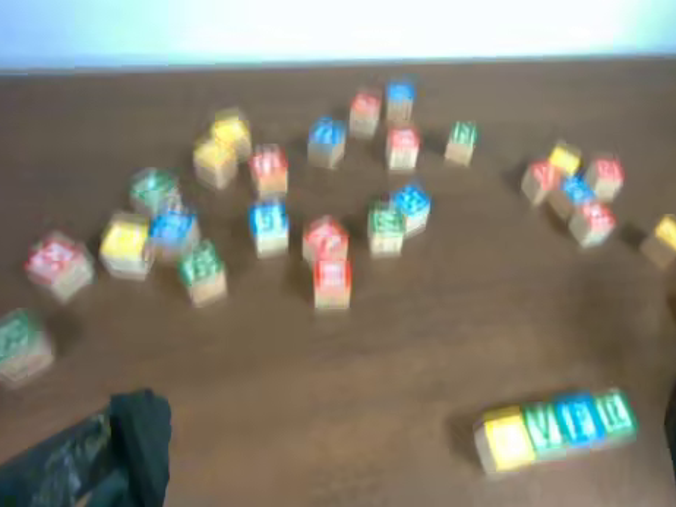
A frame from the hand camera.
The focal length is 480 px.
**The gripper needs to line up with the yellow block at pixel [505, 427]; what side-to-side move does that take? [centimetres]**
7.6 centimetres to the right.

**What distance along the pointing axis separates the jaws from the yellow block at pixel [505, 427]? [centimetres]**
Roughly 18.6 centimetres.

